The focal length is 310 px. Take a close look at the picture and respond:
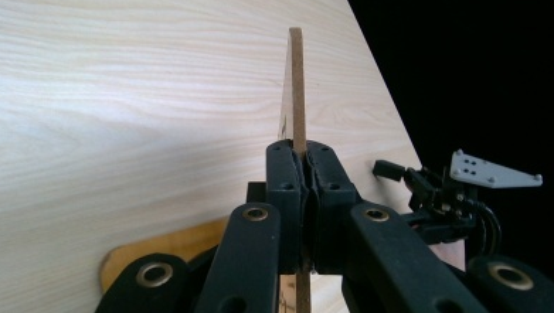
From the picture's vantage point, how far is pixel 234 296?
51 millimetres

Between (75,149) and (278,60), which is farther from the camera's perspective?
(278,60)

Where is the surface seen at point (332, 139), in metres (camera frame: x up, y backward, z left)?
(0.023, -0.408, -0.073)

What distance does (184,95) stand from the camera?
269 mm

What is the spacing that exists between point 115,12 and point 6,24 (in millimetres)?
79

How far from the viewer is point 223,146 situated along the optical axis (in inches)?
10.92

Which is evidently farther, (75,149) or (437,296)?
(75,149)

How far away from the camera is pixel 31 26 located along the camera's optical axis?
0.660ft

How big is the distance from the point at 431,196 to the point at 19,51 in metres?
0.423

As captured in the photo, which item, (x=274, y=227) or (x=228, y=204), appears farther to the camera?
(x=228, y=204)

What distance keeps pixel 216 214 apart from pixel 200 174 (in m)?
0.035

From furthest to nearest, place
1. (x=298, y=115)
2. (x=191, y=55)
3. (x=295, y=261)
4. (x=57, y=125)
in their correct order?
(x=191, y=55) > (x=57, y=125) > (x=298, y=115) > (x=295, y=261)

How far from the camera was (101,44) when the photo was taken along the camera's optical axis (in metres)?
0.231

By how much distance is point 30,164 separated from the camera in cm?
17.4

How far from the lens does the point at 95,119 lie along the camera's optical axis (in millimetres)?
208

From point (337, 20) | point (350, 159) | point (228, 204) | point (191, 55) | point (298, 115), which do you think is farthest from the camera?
point (337, 20)

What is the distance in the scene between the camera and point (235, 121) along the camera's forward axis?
30.0cm

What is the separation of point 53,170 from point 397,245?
19.8 centimetres

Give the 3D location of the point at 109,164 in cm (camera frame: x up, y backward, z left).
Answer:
(-0.6, -20.4, 11.3)

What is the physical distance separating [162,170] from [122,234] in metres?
0.054

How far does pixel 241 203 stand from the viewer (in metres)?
0.269

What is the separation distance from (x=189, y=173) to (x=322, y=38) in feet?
1.166

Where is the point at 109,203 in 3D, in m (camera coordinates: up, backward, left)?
(-0.030, -0.196, 0.108)
